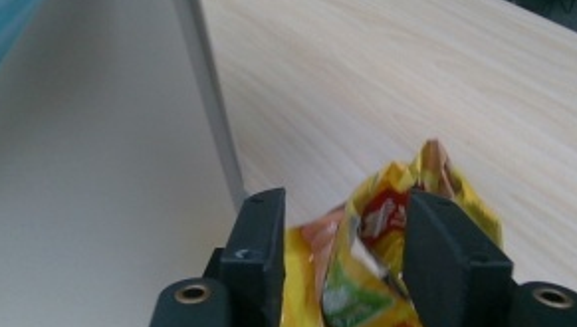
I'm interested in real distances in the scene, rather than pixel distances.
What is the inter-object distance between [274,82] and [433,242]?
0.27m

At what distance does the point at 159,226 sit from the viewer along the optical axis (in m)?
0.16

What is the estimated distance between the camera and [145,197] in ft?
0.50

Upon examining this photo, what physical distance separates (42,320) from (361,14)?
13.37 inches

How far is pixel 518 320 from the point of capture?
6.5 centimetres

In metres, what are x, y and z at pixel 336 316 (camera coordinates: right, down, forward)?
(0.018, 0.059, 0.161)

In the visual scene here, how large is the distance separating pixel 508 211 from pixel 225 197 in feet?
0.56

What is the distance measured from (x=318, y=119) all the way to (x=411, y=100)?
0.07 m

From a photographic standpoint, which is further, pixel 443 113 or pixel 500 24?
pixel 500 24

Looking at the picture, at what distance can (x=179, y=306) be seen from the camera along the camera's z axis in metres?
0.07

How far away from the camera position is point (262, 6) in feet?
1.37

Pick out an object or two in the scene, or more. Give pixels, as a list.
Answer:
- bin wall (62,203)

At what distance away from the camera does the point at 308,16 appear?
0.40 metres

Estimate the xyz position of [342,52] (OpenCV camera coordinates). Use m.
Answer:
(0.045, -0.091, 0.362)

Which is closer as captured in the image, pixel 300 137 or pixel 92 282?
pixel 92 282

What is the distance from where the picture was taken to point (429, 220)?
9.0cm

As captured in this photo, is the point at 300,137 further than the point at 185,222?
Yes

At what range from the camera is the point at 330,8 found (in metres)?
0.41
